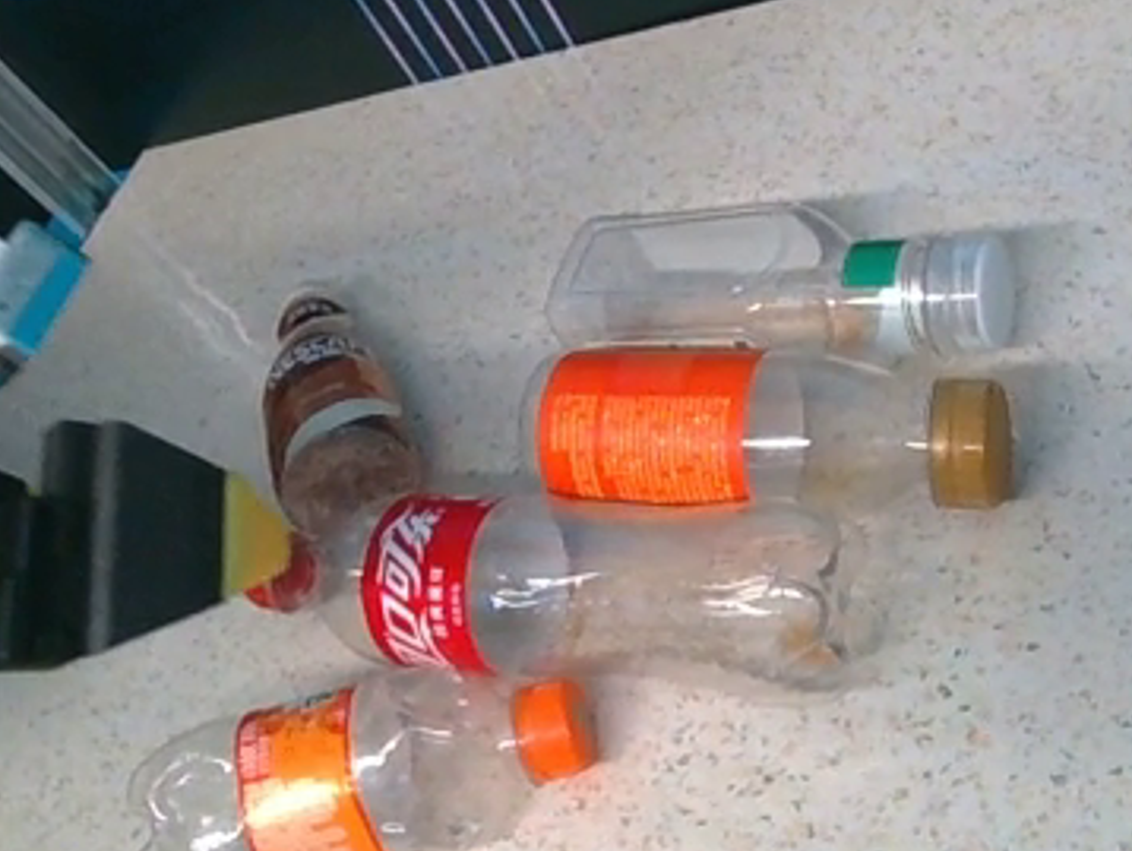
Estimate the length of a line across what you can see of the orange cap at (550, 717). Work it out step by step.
True span ≈ 3.0 cm
Opposite edges: (540, 681), (566, 776)
Apparent span = sqrt((566 - 540)^2 + (776 - 681)^2) = 98 px
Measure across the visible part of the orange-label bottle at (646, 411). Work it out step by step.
True span ≈ 5.1 cm
Opposite edges: (644, 500), (649, 349)
Apparent span = sqrt((649 - 644)^2 + (500 - 349)^2) = 151 px
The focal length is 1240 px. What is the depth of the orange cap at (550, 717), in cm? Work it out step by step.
Depth = focal length * true span / apparent span = 1240 * 3.0 / 98 = 38.0 cm
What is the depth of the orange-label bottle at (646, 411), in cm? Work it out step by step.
Depth = focal length * true span / apparent span = 1240 * 5.1 / 151 = 41.9 cm
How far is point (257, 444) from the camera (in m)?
0.602
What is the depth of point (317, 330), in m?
0.548
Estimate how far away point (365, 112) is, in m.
0.765
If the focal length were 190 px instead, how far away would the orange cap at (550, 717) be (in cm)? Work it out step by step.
Depth = focal length * true span / apparent span = 190 * 3.0 / 98 = 5.8 cm
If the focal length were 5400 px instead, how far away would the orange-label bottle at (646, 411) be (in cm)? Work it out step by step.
Depth = focal length * true span / apparent span = 5400 * 5.1 / 151 = 182.4 cm
